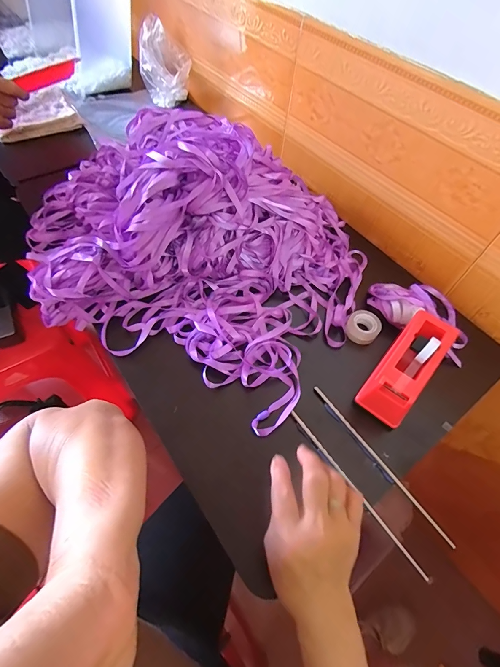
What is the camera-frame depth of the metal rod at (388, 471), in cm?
40.3
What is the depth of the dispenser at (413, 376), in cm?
44.3
